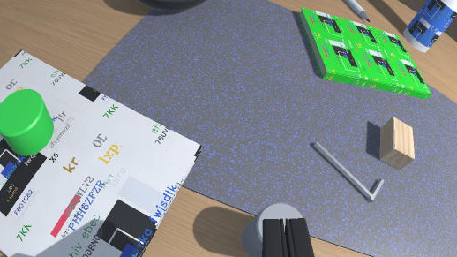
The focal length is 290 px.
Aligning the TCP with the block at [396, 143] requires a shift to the right.
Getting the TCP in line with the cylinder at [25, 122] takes 6.6 in to the left and 1.4 in up.
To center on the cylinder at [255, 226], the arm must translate left.
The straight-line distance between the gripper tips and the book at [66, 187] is 6.1 in.
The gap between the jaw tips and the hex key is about 6.2 in.
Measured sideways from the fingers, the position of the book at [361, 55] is 4.9 in to the right.
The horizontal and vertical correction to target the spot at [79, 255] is 4.9 in to the left and 1.8 in down.
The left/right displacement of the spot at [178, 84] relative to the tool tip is 3.3 in to the left.
